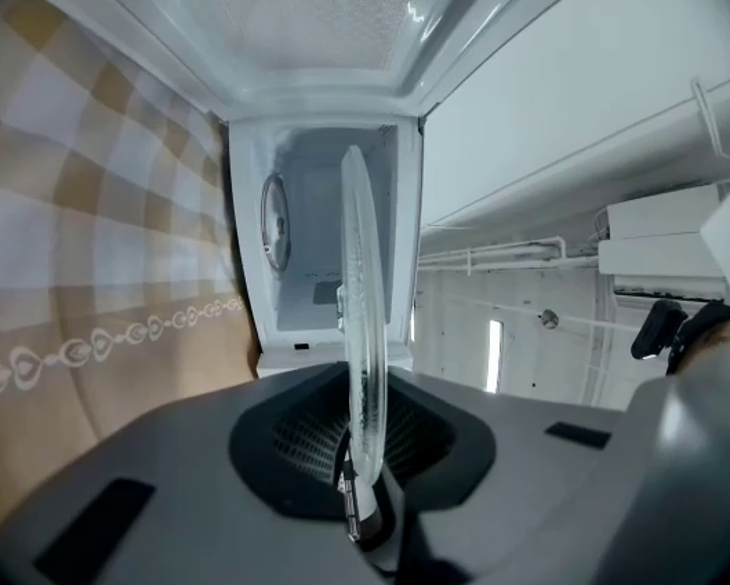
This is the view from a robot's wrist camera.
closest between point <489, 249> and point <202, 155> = point <202, 155>
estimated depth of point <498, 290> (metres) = 3.03
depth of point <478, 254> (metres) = 2.44
